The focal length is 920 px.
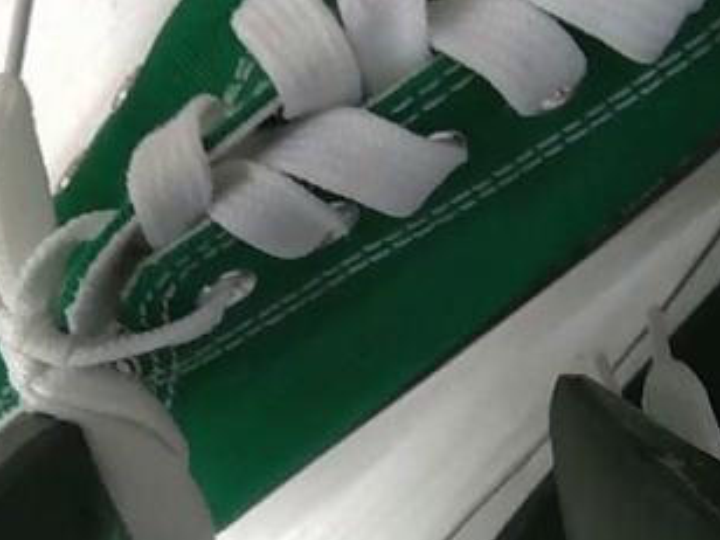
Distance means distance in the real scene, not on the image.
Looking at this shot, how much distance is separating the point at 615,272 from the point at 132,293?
3.95 inches

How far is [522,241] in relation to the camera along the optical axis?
144mm

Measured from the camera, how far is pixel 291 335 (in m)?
0.140

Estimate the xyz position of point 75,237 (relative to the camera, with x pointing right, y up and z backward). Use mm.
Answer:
(-36, 4, -116)

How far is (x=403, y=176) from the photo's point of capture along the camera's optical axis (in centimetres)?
11.5

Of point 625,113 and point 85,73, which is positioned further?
point 85,73

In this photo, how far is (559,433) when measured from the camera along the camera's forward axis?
146 millimetres

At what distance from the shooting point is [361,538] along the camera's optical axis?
0.213 m

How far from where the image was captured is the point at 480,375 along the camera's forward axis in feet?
0.631

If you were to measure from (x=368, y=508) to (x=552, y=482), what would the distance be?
0.180 feet

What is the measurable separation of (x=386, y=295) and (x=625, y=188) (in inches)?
1.61

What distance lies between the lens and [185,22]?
134 mm

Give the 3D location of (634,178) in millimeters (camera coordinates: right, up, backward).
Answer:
(43, 14, -142)

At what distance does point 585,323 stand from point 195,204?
0.100 metres

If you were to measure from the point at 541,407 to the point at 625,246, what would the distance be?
3.9cm

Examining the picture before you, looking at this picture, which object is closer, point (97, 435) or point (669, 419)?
point (97, 435)

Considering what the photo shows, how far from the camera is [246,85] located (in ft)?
0.367

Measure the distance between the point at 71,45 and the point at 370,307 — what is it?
91mm

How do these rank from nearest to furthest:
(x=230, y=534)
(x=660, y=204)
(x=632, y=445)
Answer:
(x=632, y=445) < (x=660, y=204) < (x=230, y=534)

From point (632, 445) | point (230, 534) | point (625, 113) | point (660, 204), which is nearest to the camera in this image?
point (632, 445)

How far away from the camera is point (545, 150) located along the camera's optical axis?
13.2 cm

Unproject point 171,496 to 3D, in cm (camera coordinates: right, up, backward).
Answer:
(-2.6, -3.1, -12.6)

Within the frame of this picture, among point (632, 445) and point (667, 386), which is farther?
point (667, 386)
